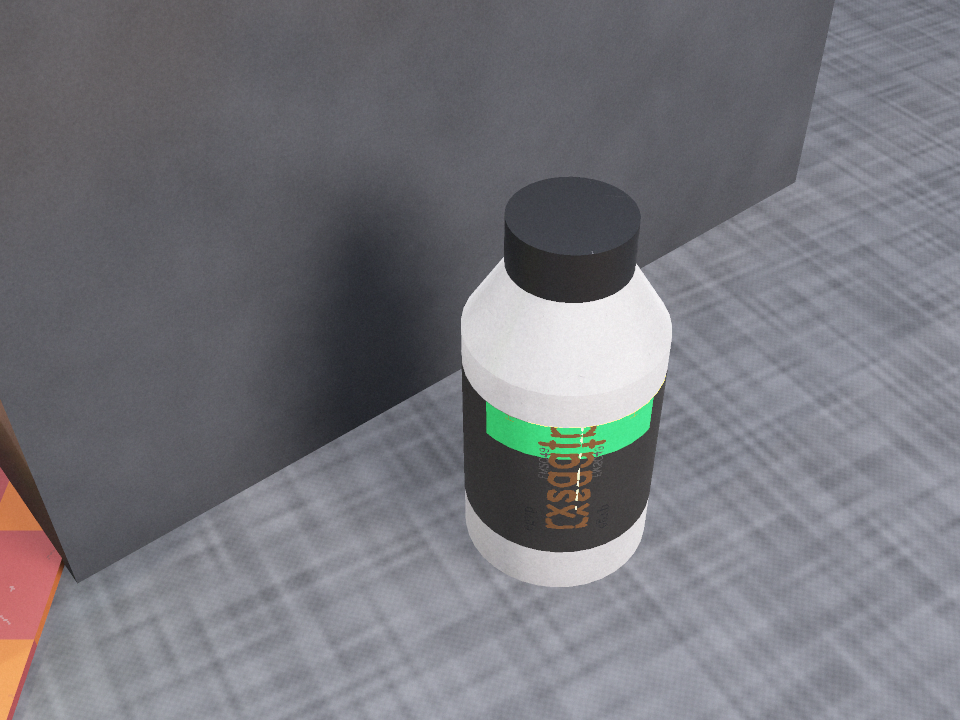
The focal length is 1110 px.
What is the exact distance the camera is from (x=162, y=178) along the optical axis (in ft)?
0.81

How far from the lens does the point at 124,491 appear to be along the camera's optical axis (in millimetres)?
290

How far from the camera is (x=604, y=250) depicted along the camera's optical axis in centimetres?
23.5

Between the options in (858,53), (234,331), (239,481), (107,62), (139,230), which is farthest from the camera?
(858,53)

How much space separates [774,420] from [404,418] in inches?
4.47

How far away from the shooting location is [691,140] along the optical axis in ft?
1.23

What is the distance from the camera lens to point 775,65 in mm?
384

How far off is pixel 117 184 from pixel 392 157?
2.97 inches

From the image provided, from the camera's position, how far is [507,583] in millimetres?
296

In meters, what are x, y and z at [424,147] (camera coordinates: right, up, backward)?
(-0.015, 0.056, -0.295)

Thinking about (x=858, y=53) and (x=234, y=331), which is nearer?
(x=234, y=331)

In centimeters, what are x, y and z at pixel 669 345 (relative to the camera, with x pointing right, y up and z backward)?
(4.4, 0.3, -26.0)

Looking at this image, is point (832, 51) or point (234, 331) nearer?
point (234, 331)

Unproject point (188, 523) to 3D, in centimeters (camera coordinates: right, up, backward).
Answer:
(-8.2, -4.6, -31.2)

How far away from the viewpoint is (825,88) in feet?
1.61

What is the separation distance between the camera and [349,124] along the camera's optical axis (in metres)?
0.27

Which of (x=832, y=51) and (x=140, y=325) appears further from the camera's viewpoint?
(x=832, y=51)

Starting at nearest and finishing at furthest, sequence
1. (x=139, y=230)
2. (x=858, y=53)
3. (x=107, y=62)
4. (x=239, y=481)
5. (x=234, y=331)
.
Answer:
(x=107, y=62) → (x=139, y=230) → (x=234, y=331) → (x=239, y=481) → (x=858, y=53)

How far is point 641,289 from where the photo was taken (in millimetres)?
253

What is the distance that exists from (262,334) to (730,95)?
0.604 feet

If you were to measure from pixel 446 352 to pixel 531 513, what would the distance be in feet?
0.28

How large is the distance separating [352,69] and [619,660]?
160mm
